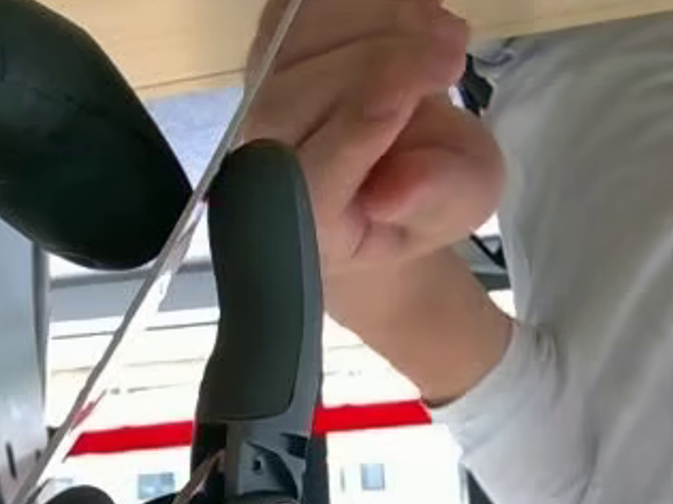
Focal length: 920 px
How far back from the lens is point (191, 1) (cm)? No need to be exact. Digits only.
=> 53
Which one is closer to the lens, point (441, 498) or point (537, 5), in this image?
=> point (537, 5)
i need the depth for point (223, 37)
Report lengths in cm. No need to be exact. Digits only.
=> 57
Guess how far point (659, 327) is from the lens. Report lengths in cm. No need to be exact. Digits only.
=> 64
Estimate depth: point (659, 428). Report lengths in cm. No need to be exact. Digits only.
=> 62
